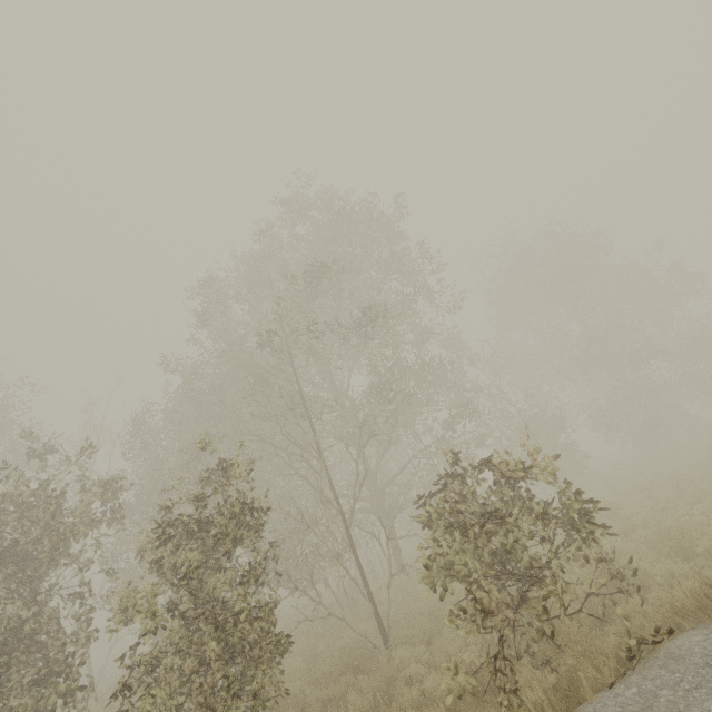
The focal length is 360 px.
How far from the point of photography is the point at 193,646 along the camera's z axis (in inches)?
208

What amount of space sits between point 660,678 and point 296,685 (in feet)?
22.4

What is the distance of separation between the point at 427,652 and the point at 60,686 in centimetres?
657

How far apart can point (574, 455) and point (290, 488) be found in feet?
51.0

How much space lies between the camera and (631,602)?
512cm

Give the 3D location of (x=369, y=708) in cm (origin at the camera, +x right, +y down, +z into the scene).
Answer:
(23, 592, 599)

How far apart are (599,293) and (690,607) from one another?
102 ft

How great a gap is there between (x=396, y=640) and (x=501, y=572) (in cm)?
437

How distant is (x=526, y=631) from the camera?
19.0ft

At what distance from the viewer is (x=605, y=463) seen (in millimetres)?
25672

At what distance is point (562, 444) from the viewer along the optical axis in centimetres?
2030

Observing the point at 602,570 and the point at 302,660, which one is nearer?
the point at 602,570

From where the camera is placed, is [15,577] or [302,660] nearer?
[15,577]

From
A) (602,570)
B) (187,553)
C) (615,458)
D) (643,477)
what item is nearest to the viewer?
(187,553)

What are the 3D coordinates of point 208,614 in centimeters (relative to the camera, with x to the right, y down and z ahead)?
(-237, 416, 573)

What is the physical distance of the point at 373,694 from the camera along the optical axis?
6453 millimetres

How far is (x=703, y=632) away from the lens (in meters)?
4.18

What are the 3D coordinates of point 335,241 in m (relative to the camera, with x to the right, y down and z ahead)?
(-1.00, -5.56, 17.36)

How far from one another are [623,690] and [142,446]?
16.9m

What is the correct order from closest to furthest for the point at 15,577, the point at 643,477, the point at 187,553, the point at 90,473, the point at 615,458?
the point at 187,553, the point at 15,577, the point at 643,477, the point at 90,473, the point at 615,458

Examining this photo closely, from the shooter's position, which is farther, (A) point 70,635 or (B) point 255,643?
(A) point 70,635

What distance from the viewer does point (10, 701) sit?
5.70 meters
